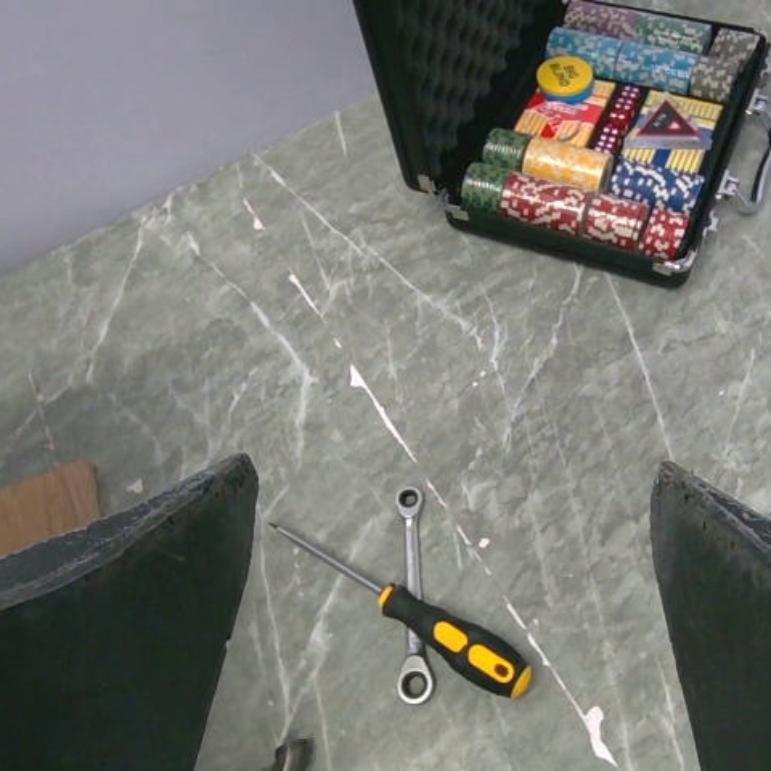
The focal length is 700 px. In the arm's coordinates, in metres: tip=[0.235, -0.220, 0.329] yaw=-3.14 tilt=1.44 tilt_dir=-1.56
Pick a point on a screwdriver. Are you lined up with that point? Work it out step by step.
Screwdriver: at (476, 651)
Where the gripper would land if lowered straight down: (501, 686)
Gap right in the image ≈ -0.015 m
Gap up in the image ≈ 0.018 m
Image right, in the arm's axes = (cos(yaw), sin(yaw)) = (cos(-3.14), sin(-3.14)) = (-1.000, -0.002)
Image up, in the arm's axes = (-sin(yaw), cos(yaw)) = (0.002, -1.000)
Move = gap right × image right + gap up × image up = -0.015 × (-1.000, -0.002) + 0.018 × (0.002, -1.000) = (0.015, -0.018) m
Target = tip + move = (0.235, -0.220) + (0.015, -0.018) = (0.250, -0.238) m
Distance to move = √(0.015² + (-0.018)²) = 0.023 m
Lined up (within 0.02 m)? 0.023 ≥ 0.02, so no
